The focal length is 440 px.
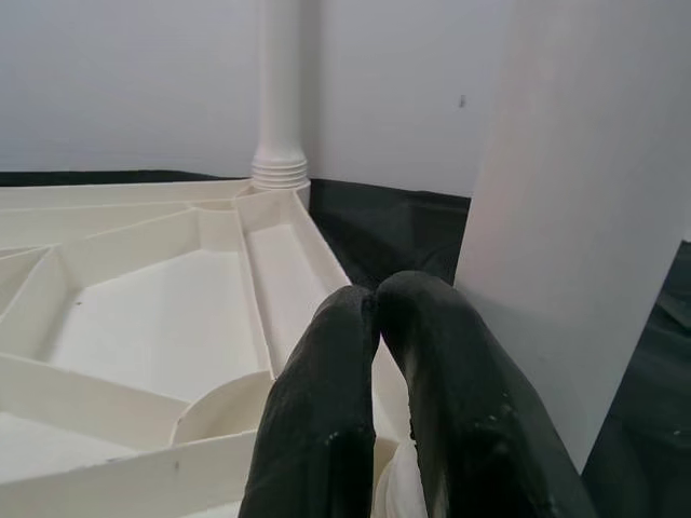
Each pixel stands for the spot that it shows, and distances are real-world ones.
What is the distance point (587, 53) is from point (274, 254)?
0.261m

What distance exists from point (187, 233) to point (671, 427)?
30.2 cm

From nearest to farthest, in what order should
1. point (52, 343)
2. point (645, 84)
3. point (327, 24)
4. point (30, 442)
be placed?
point (645, 84) < point (30, 442) < point (52, 343) < point (327, 24)

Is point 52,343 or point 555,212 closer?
point 555,212

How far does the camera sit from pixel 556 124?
71 mm

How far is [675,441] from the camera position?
16.9 cm

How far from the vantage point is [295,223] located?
1.146 feet

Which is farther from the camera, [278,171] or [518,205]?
[278,171]

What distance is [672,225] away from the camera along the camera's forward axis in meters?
0.071

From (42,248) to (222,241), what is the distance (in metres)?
0.112

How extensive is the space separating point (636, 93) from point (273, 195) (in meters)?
0.333

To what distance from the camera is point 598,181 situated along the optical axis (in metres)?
0.072

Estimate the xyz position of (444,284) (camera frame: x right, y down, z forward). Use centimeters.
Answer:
(1.9, 0.6, 8.4)

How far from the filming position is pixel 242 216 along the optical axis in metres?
0.354

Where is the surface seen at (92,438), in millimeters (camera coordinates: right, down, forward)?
(-95, 70, 164)

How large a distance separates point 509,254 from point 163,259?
26.8 cm

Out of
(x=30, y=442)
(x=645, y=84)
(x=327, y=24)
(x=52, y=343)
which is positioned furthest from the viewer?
(x=327, y=24)

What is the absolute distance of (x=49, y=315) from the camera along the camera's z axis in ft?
0.767

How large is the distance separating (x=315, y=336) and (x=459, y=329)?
0.078ft

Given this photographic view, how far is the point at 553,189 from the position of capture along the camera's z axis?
0.075 m

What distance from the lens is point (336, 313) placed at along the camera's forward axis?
7.8cm

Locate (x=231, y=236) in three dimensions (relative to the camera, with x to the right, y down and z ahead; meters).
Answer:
(-0.086, -0.011, 0.330)

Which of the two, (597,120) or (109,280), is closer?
(597,120)
